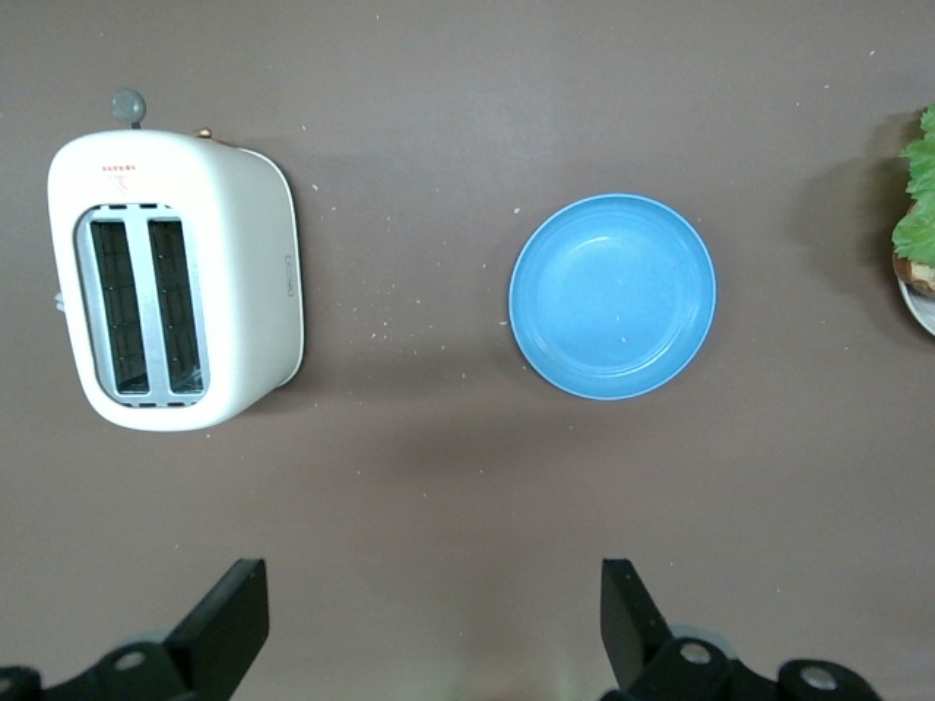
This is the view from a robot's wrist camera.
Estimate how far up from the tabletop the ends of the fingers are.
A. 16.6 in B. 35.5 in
A. 16.6 in
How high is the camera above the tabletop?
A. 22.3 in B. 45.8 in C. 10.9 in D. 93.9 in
A. 22.3 in
